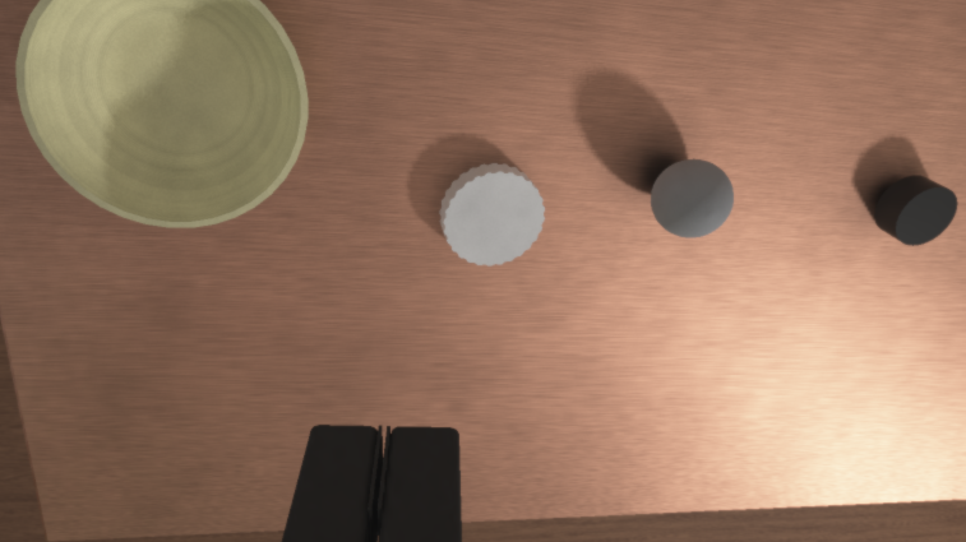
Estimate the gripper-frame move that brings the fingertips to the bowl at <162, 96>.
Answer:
left by 11.3 cm, then up by 2.0 cm, then forward by 20.9 cm
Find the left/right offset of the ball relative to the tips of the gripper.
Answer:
right by 13.1 cm
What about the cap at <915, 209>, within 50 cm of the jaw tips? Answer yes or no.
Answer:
yes
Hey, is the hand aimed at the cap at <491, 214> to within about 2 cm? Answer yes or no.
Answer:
no
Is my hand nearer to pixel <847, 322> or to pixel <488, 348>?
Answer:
pixel <488, 348>
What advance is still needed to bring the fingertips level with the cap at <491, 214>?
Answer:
23.4 cm
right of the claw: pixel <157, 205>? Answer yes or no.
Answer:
no
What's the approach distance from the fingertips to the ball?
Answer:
22.6 cm
